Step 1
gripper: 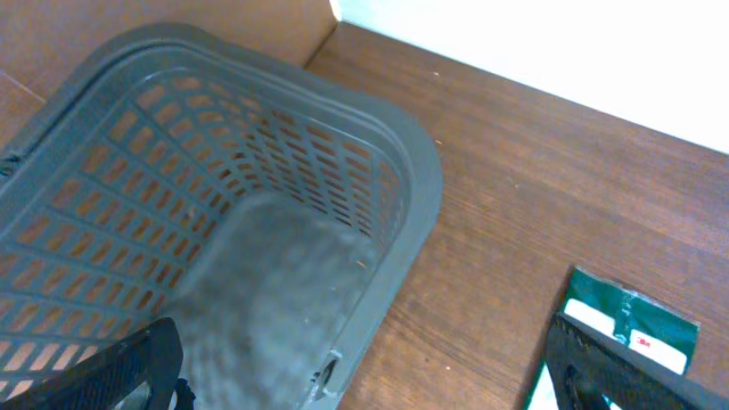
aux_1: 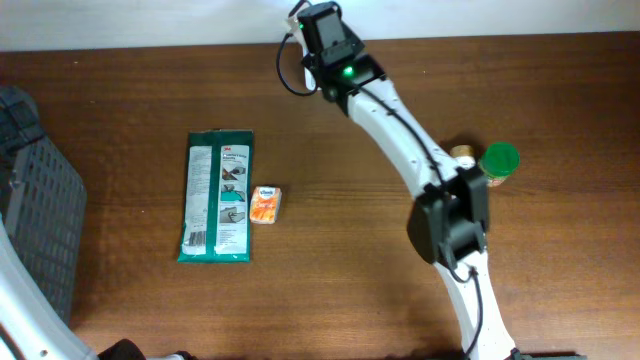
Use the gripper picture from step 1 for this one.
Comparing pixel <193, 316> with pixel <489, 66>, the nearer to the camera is pixel <193, 316>.
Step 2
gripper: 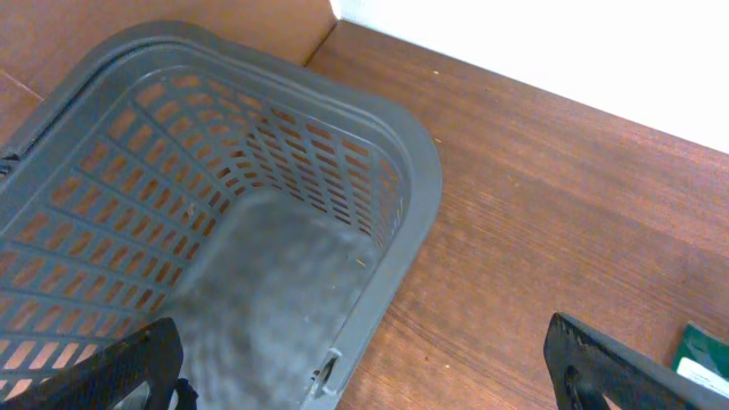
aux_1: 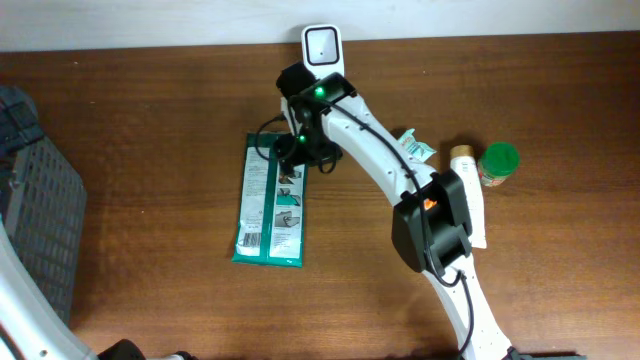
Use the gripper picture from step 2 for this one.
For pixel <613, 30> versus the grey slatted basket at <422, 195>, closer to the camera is the grey slatted basket at <422, 195>.
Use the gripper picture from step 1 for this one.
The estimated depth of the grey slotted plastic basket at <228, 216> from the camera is 512 mm.
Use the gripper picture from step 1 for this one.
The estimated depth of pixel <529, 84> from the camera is 579 mm.
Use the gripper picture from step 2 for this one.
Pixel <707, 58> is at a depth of 421 mm.
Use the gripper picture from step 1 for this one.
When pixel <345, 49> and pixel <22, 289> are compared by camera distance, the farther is pixel <345, 49>.
